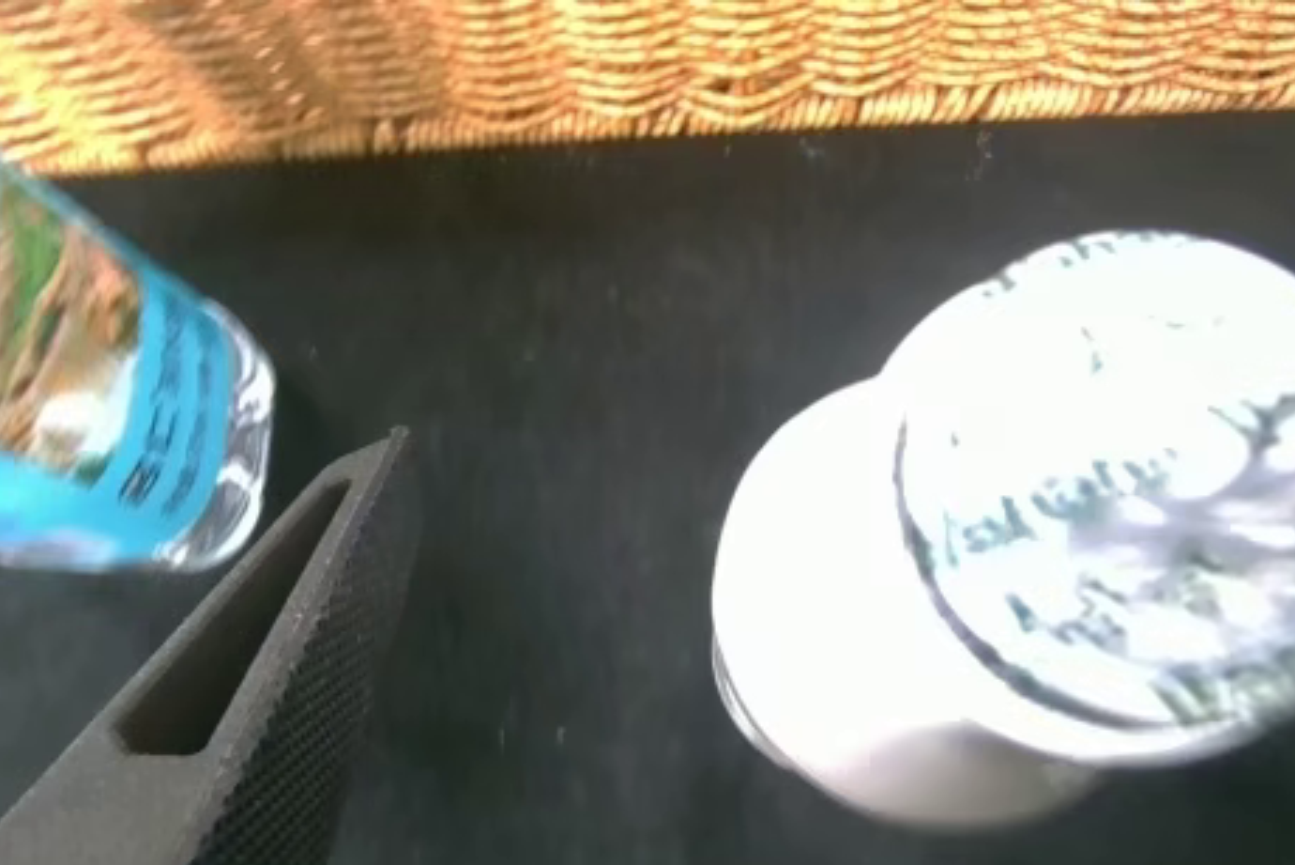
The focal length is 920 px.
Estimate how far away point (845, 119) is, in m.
0.211
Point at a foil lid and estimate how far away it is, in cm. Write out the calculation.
Location: (1161, 469)
Endpoints: (1137, 234), (1184, 725)
Size in the image = √((1184 − 1137)² + (725 − 234)²) = 493 px
Actual size ≈ 3.1 cm
Distance = focal length × actual size / size in the image = 920 × 3.1 / 493 = 5.8 cm
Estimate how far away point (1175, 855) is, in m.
0.168
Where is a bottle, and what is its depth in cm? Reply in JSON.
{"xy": [29, 393], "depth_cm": 13.5}
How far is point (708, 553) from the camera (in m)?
0.188
